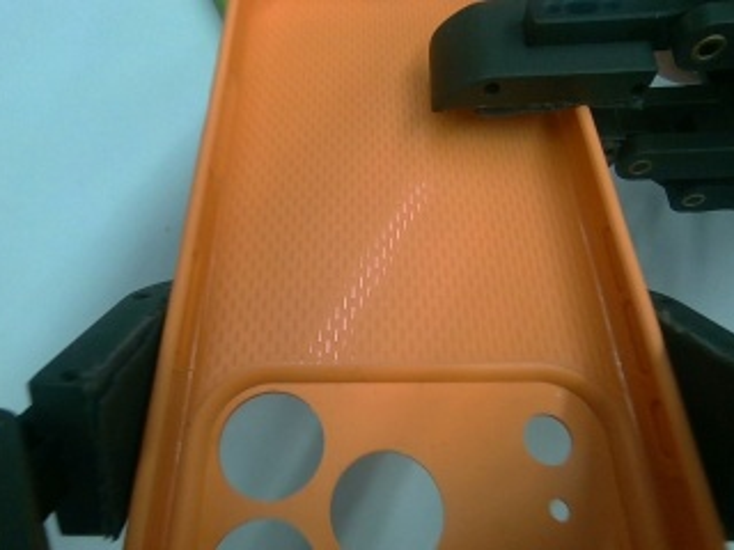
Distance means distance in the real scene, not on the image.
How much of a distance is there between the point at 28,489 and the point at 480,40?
88 mm

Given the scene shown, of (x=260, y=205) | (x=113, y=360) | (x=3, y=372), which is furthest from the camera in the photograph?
(x=3, y=372)

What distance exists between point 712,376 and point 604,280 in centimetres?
2.4

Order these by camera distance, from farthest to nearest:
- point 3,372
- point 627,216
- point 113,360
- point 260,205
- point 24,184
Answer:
point 627,216, point 24,184, point 3,372, point 260,205, point 113,360

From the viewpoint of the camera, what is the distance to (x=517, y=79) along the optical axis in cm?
8.1

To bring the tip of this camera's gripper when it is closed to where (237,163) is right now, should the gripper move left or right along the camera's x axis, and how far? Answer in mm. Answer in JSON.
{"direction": "left", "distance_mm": 31}

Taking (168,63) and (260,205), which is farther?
(168,63)

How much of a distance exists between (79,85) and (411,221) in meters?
0.185

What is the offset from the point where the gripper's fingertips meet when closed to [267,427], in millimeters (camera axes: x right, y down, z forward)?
(-38, 42, 48)

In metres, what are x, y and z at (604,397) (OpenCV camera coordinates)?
(0.038, 0.020, 0.081)

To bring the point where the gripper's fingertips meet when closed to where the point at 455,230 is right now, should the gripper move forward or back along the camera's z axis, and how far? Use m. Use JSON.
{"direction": "back", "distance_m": 0.020}

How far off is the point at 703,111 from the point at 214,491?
0.116 meters

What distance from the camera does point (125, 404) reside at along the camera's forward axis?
67 mm

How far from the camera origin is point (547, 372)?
8.3 cm

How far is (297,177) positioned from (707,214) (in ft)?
0.637

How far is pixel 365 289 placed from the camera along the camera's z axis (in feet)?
0.290

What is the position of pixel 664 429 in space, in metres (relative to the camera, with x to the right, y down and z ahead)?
(0.043, 0.022, 0.073)

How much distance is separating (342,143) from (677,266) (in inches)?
6.46

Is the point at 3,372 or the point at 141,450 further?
the point at 3,372

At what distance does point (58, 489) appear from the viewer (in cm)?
6.2

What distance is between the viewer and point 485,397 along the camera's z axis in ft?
0.262

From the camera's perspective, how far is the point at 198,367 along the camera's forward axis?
0.266ft

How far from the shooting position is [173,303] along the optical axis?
0.257ft

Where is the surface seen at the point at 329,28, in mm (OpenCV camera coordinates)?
(-10, -62, 124)

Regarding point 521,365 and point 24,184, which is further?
point 24,184

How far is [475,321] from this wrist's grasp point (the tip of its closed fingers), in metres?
0.030

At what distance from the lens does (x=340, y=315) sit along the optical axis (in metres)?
0.086
